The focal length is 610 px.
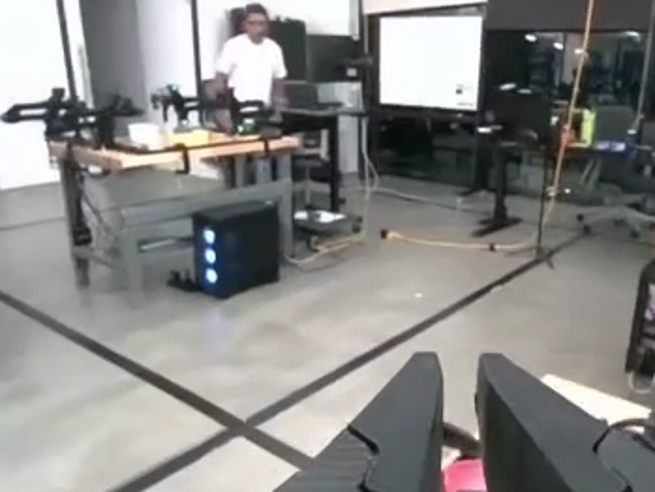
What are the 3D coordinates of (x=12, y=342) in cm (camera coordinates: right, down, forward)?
(-147.1, 46.1, 303.6)

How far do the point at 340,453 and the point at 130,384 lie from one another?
2753mm

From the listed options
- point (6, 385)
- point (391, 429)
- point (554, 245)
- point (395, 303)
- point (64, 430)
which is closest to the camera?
point (391, 429)

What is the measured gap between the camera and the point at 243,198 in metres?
3.621

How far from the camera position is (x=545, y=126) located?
400.3 cm

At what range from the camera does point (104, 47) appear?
15.291 feet

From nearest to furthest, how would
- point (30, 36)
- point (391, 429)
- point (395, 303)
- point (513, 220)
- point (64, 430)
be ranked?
point (391, 429)
point (64, 430)
point (395, 303)
point (513, 220)
point (30, 36)

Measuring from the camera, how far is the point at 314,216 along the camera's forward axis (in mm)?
4353

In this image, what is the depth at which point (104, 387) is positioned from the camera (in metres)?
2.610

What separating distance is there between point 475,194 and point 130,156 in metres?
3.324

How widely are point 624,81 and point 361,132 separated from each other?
219.9 centimetres

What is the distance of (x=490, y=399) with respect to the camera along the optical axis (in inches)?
3.40

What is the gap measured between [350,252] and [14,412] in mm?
2317

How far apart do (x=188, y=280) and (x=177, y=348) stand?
73.1 centimetres

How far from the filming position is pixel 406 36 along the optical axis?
17.593ft

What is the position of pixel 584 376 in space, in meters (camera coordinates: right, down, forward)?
(1.143, 0.578, 2.556)

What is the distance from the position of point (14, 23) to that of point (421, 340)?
439.0 centimetres

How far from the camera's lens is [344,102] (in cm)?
431.1

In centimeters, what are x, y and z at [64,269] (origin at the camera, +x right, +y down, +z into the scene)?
(-161.8, 15.3, 400.5)

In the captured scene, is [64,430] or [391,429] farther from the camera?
[64,430]

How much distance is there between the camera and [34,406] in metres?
2.484

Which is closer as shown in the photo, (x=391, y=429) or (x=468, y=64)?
(x=391, y=429)

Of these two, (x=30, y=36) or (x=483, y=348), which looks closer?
(x=483, y=348)
